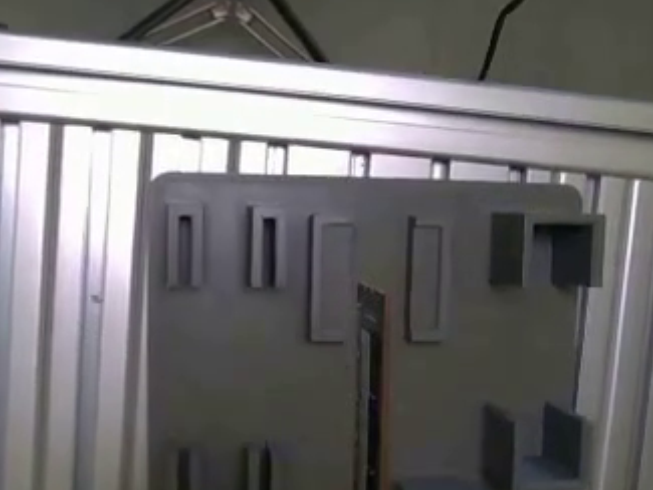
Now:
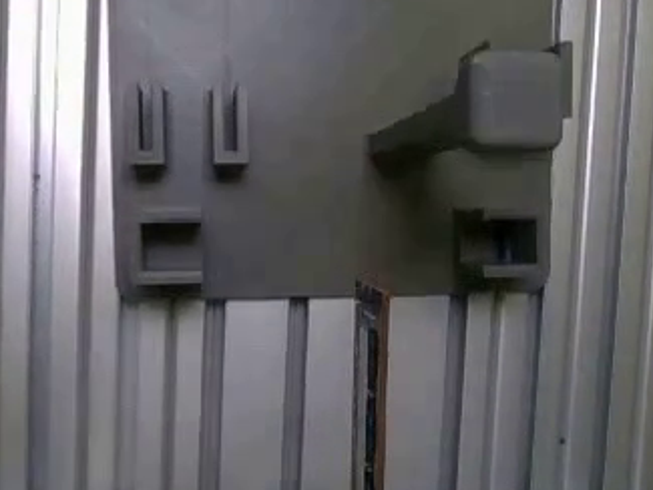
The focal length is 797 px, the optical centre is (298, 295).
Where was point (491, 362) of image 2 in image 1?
out of view
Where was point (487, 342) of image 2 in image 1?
out of view
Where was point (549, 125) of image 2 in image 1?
out of view
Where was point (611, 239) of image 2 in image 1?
out of view
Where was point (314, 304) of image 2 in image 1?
out of view
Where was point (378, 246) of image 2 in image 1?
out of view
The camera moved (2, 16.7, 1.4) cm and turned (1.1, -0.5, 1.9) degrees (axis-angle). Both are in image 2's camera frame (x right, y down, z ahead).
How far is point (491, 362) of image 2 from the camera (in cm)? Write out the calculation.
In image 1: out of view, so can't triangulate
Estimated depth ≈ 39.1 cm
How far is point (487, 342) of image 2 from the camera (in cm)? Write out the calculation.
In image 1: out of view, so can't triangulate
Estimated depth ≈ 38.9 cm
